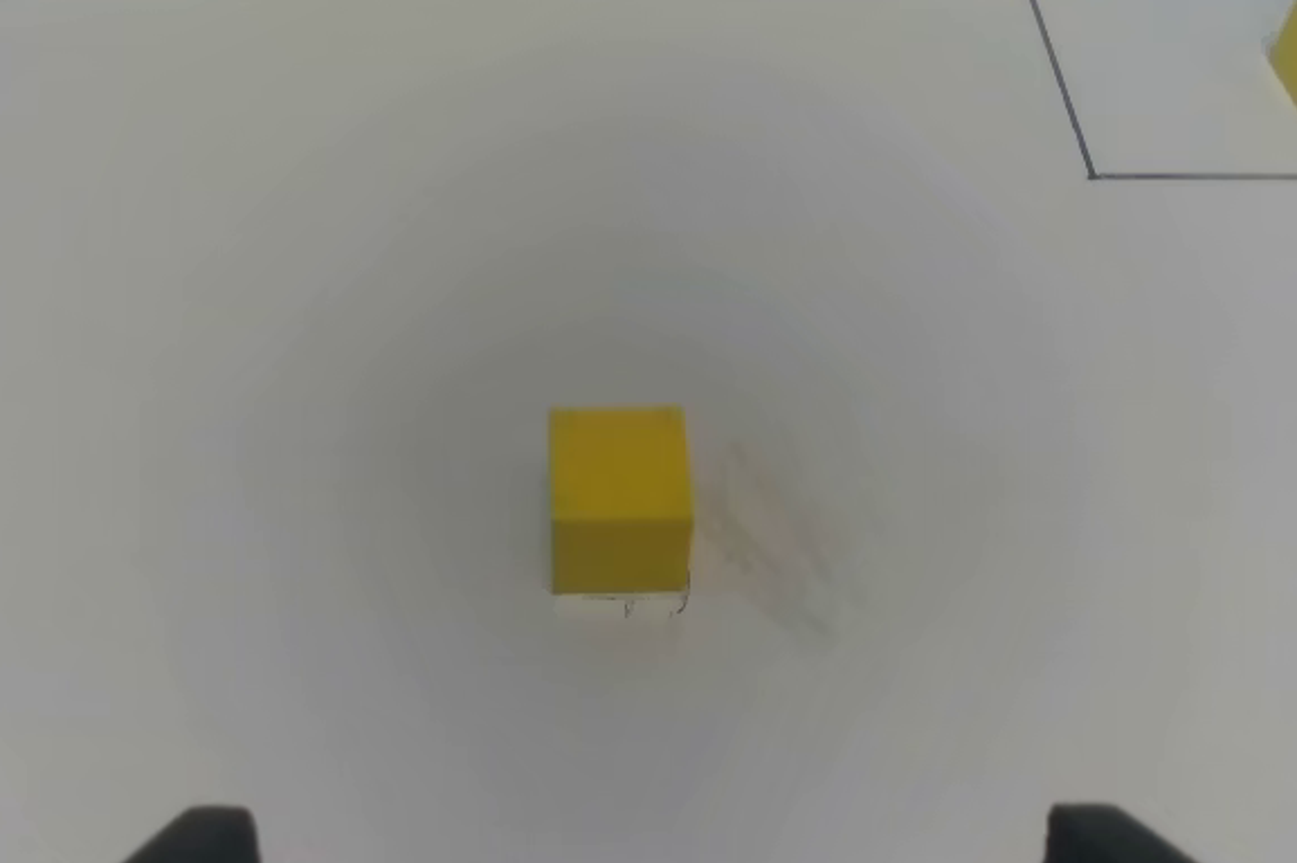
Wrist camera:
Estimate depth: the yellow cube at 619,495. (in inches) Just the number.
14

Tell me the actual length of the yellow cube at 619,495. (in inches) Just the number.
2

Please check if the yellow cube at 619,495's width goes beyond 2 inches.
No

